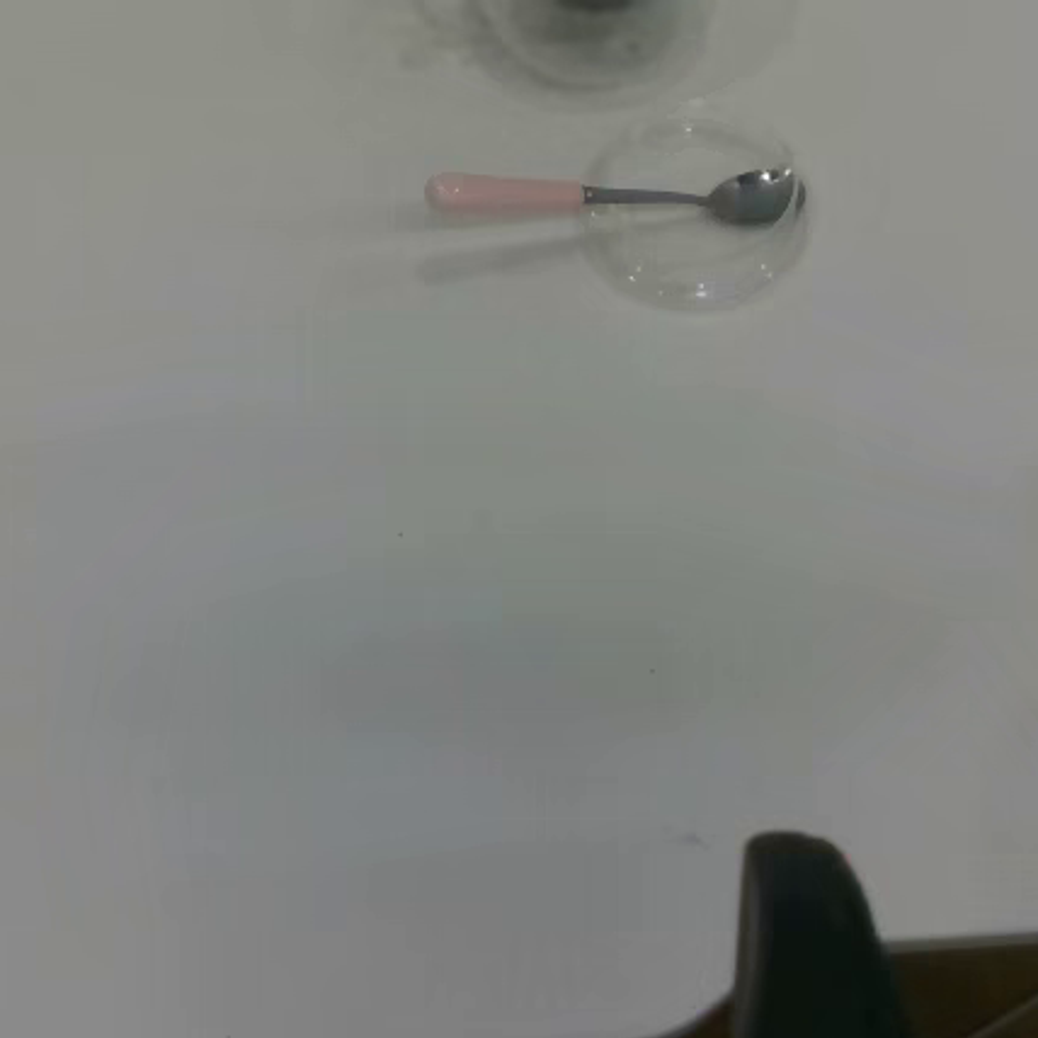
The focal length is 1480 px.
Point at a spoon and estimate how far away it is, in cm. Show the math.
Location: (753, 200)
Edge pixels: (428, 201), (804, 196)
Apparent span = √((804 - 428)² + (201 - 196)²) = 376 px
Actual span ≈ 14.3 cm
Depth = focal length × actual span / apparent span = 1480 × 14.3 / 376 = 56.3 cm
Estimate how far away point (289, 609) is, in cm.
50.7
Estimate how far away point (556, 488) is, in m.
0.52
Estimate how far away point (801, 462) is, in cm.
52.6
